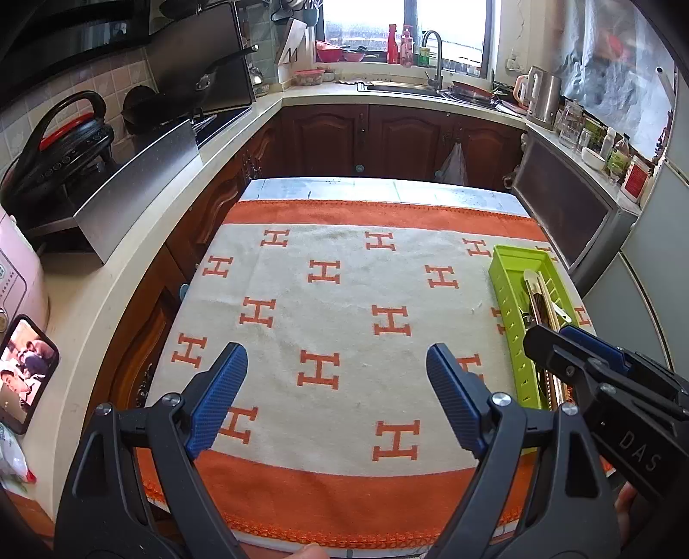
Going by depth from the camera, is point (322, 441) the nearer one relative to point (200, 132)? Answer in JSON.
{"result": true}
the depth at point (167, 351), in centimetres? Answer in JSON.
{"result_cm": 29.6}
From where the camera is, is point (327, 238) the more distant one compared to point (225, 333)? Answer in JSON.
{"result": true}
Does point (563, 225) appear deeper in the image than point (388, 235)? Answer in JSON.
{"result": true}
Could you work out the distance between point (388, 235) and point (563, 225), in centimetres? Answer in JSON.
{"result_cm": 78.9}
